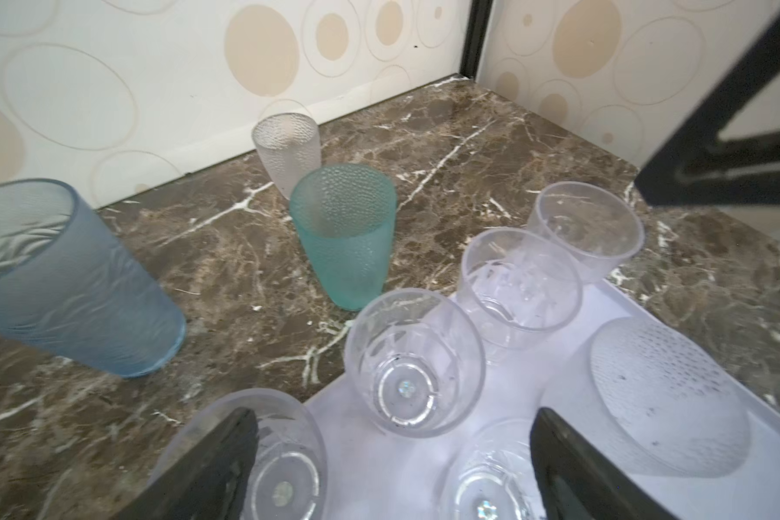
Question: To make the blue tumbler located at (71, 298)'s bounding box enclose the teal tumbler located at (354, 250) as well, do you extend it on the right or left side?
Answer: right

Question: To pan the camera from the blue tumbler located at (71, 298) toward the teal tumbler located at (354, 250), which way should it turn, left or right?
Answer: right

